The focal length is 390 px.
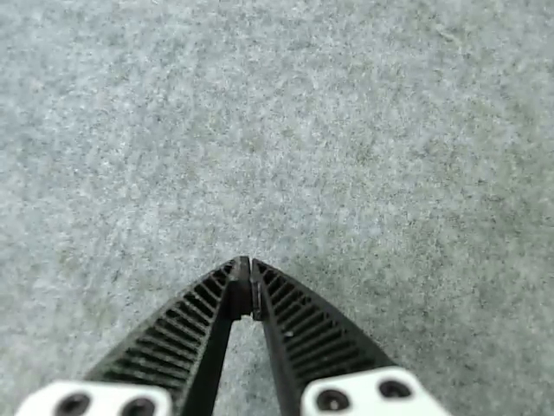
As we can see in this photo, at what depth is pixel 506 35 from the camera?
0.492ft

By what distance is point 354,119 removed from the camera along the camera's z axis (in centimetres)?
14.8

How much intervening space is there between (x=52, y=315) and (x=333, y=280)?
10.2 centimetres

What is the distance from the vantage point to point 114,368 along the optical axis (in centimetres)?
7.8

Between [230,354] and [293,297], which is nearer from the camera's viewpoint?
[293,297]

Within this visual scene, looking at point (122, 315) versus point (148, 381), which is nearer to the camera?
point (148, 381)

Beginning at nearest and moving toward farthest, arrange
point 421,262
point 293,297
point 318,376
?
1. point 318,376
2. point 293,297
3. point 421,262

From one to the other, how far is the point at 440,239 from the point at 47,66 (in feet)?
0.565

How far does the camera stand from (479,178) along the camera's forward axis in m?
0.138

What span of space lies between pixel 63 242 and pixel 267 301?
91 millimetres

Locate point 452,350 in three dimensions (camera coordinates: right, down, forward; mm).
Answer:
(59, 47, 127)

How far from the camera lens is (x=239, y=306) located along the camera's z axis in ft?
0.368

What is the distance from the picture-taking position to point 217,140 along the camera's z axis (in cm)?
15.1

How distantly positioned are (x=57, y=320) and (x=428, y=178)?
142mm

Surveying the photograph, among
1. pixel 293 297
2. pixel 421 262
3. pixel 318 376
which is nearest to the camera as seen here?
pixel 318 376

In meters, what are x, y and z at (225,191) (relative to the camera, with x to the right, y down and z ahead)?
(-0.016, -0.004, 0.146)

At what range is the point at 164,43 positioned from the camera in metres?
0.164

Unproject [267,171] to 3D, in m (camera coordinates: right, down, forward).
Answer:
(0.000, -0.012, 0.146)

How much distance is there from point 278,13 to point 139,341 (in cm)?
13.5

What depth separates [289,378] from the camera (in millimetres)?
76

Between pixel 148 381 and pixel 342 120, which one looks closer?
pixel 148 381

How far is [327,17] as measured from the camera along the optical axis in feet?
0.519

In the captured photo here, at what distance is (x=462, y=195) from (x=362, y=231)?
3.7 centimetres
